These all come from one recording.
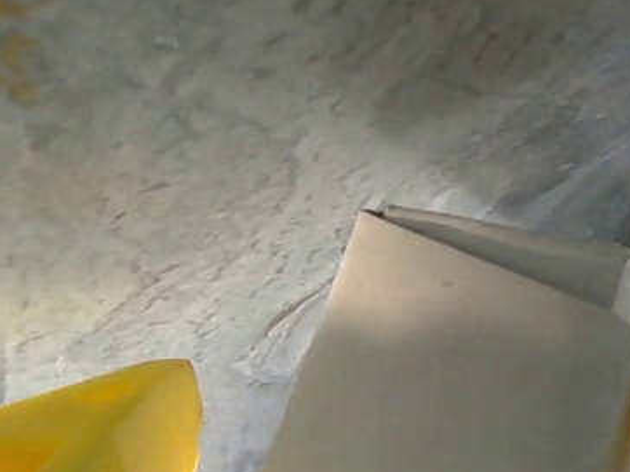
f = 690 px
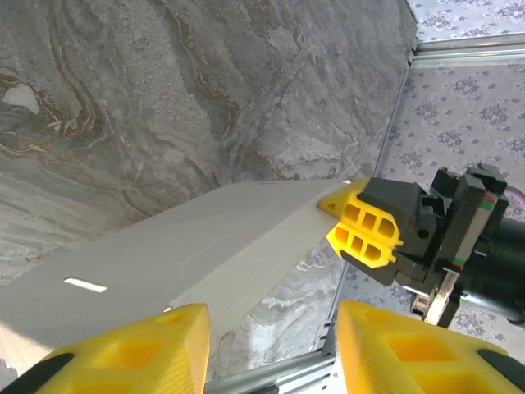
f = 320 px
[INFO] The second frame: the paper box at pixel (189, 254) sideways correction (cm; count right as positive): -4.1
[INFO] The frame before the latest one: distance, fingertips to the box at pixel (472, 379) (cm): 1.4
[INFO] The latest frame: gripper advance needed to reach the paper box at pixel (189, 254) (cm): 6.5
